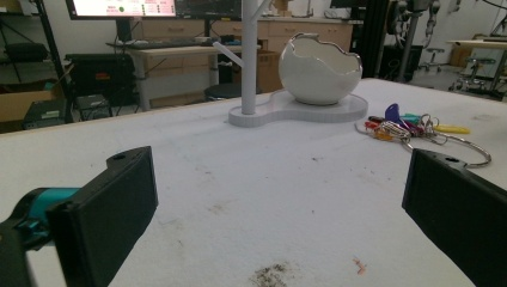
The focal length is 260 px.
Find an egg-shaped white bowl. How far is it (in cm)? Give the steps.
Position in the image: (321, 69)
Edge pixels: (281, 54), (351, 90)
Apparent span = sqrt((351 - 281)^2 + (90 - 54)^2) = 79 px
Actual span: about 12.4 cm
Depth = focal length * actual span / apparent span = 260 * 12.4 / 79 = 40.8 cm
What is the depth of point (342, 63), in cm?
45.2
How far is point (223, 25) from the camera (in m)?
1.931
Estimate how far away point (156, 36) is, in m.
2.219
